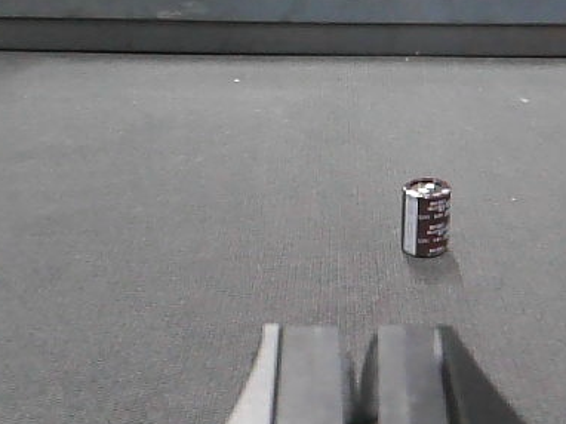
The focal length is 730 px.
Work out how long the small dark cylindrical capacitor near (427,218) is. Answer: 50 mm
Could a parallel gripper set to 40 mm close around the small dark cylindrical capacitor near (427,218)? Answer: yes
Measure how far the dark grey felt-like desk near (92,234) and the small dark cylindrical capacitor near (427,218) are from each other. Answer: 220 mm
